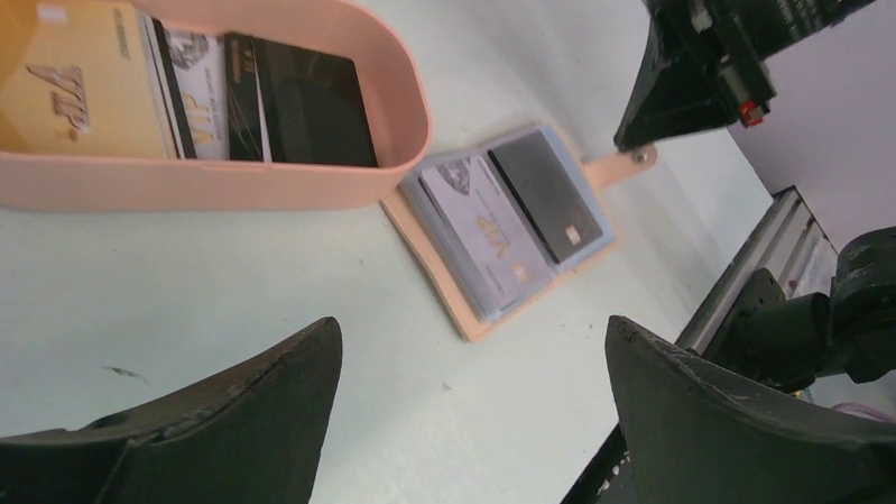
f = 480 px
(1) Are the gripper fingertips closer than 7.8 cm to the black VIP card at 312,98? (yes/no)
Solution: No
(2) Is the black credit card at 526,162 less than 30 cm from the gripper's fingertips? (yes/no)
Solution: Yes
